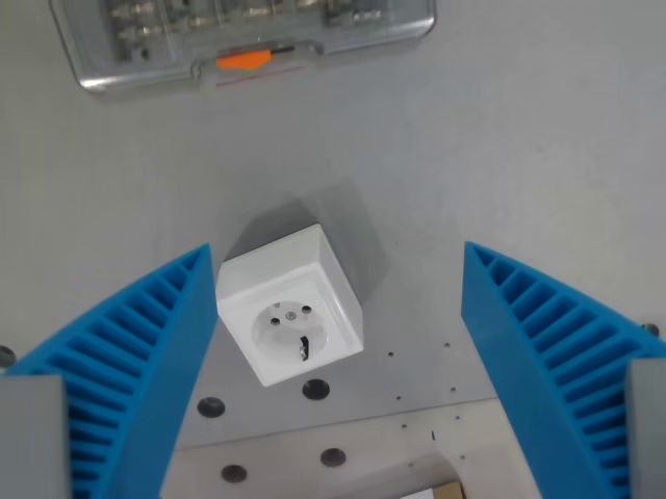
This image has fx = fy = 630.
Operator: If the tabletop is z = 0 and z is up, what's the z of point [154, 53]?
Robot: Its height is 15mm.
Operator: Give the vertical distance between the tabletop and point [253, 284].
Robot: Its height is 43mm.
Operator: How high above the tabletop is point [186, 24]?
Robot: Its height is 16mm.
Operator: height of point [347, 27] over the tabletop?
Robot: It's 17mm up.
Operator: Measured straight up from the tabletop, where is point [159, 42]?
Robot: It's 15mm up.
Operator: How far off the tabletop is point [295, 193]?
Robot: Its height is 0mm.
